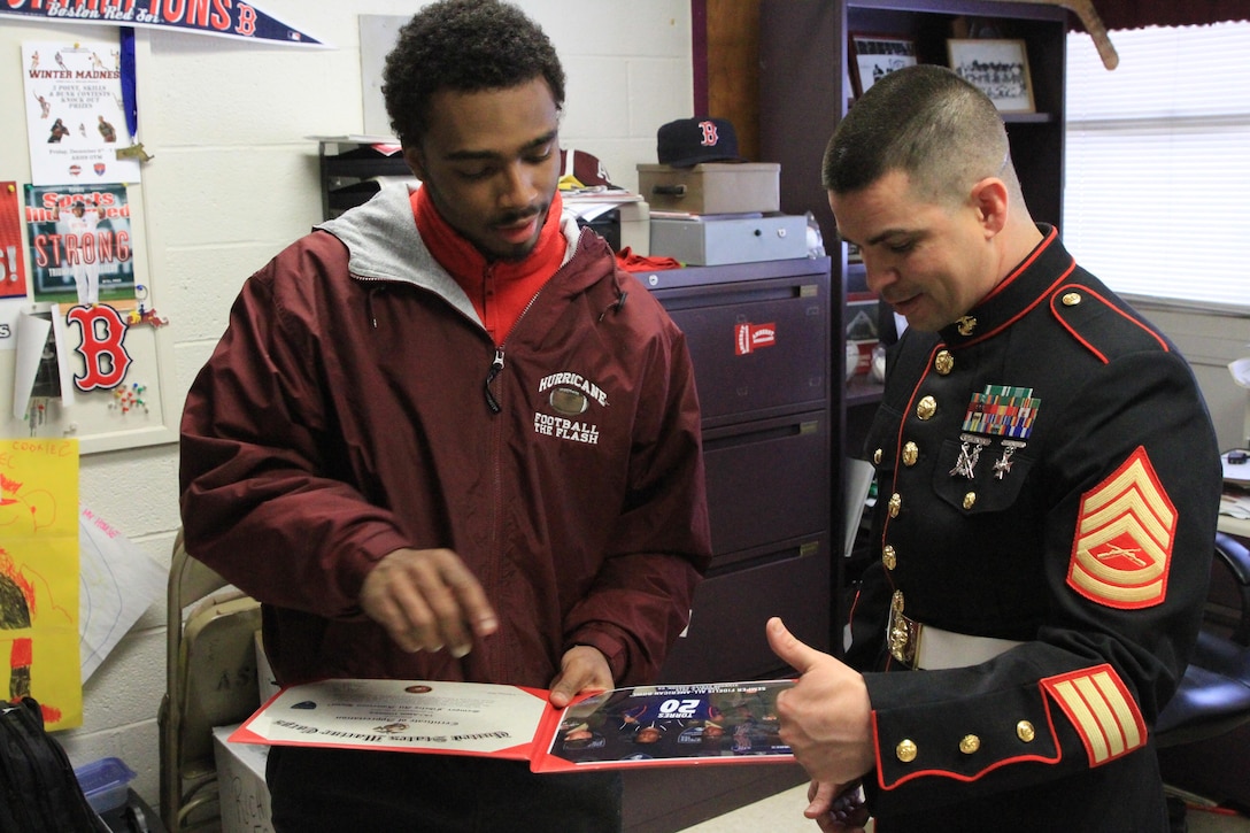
Q: How far away does the spot at (943,450) sit from the point where this was shot, in metres? Leave out the unit.
A: 2.18
Q: distance from camera to the cardboard box on shelf located at (711,187), in metres? Leave out the unit.
A: 3.32
Q: What's the depth to the team photograph in frame located at (995,70), in metres? Leave out the unit.
A: 3.88
Q: Roughly how far is the cardboard box on shelf located at (711,187) from the team photograph in frame located at (995,70) in the actual scene, in metres? Leave out the unit.
A: 0.91
